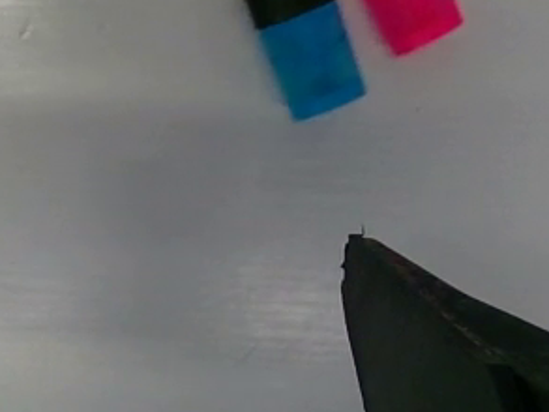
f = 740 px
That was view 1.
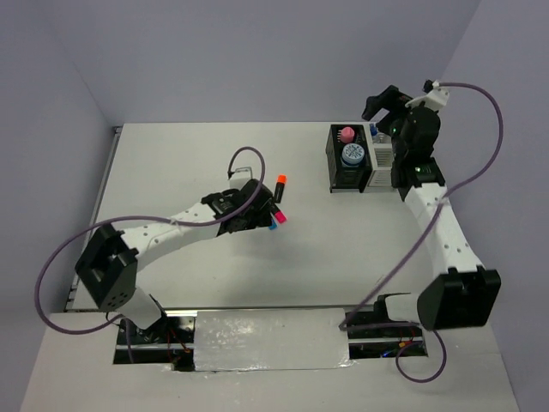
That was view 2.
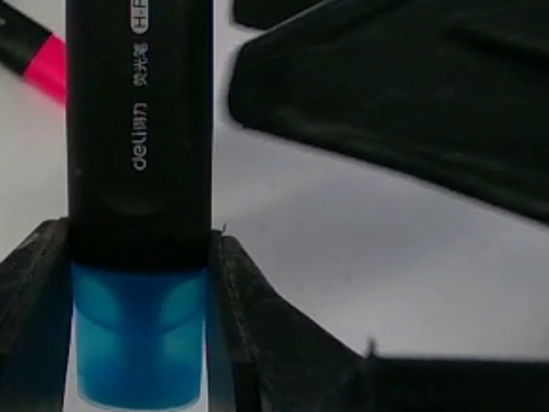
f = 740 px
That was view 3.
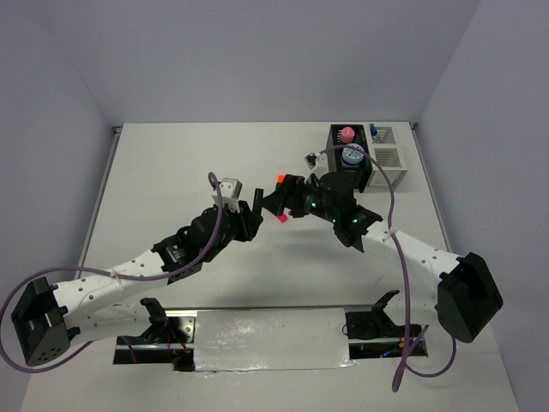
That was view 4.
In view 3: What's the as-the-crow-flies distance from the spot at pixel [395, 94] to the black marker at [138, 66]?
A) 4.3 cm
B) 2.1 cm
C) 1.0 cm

A

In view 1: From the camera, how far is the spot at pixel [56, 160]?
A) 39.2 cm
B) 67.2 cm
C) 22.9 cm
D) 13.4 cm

C

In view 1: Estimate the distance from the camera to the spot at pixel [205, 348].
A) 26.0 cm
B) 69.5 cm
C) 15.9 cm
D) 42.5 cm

A

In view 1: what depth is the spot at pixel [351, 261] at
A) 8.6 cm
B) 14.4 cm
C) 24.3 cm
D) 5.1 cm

B

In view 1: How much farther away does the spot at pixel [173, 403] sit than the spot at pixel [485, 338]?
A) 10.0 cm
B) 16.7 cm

B

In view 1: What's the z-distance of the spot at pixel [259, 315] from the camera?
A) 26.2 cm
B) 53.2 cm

A

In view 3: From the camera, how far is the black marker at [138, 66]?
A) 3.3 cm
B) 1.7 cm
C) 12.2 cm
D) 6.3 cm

C

